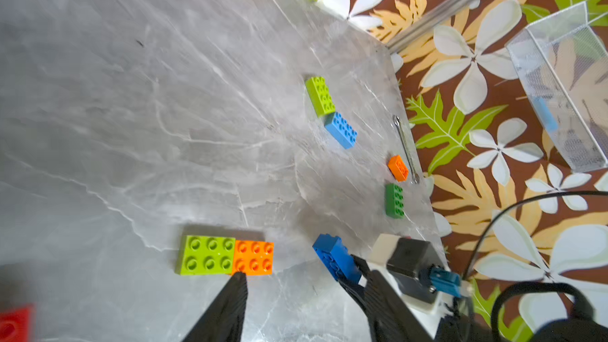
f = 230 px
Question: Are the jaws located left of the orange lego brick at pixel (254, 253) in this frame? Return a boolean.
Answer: false

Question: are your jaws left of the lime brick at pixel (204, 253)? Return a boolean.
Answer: false

